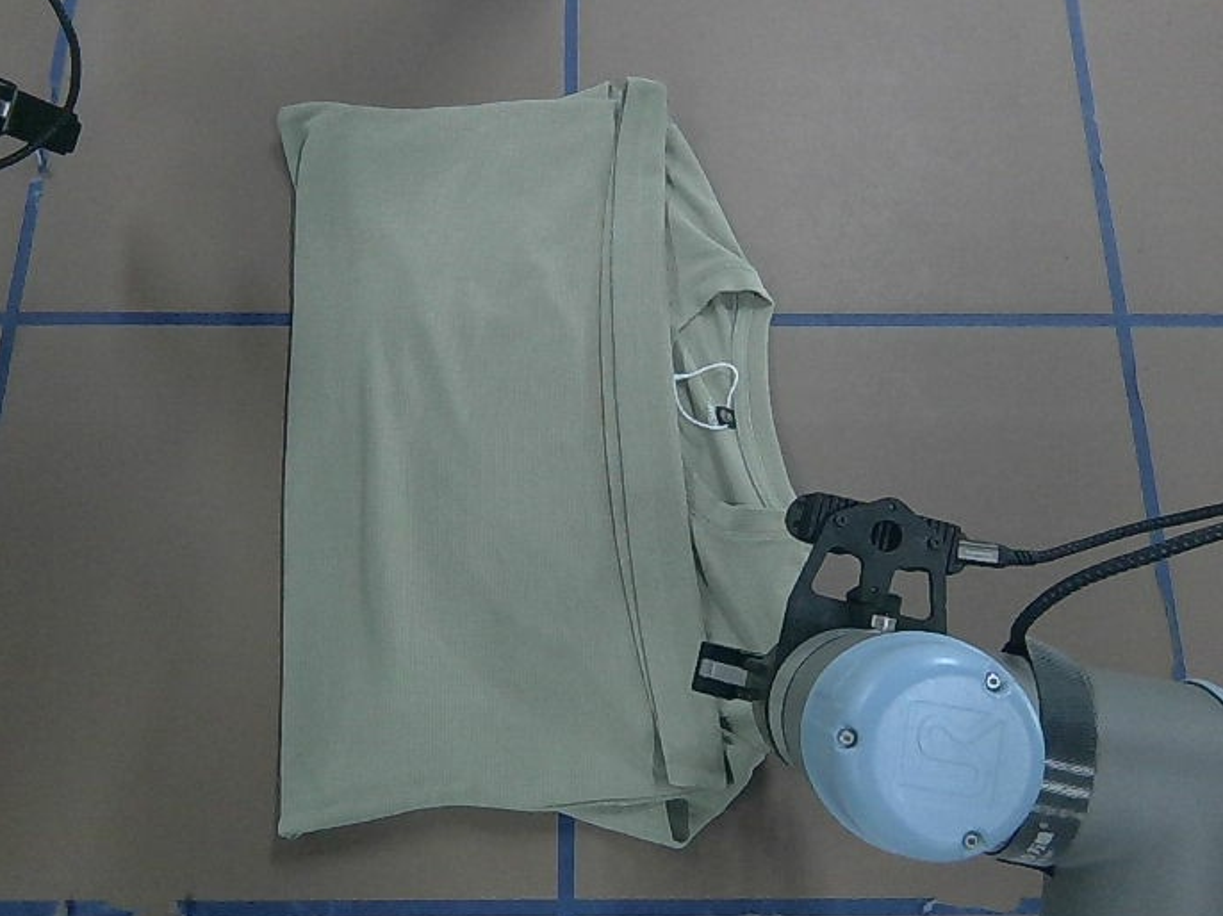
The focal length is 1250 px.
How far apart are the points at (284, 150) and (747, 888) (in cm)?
62.0
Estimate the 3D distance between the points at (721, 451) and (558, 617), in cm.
16.0
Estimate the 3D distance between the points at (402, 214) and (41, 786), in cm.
45.2
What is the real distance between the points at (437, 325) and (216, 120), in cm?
25.4
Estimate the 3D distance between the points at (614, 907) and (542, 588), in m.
0.20
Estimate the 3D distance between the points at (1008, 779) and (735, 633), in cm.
39.2
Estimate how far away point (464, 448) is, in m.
0.85
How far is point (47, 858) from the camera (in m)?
0.76
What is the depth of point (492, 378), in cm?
87.1
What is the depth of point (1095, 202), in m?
0.94
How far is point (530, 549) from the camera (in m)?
0.83
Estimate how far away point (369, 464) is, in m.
0.83
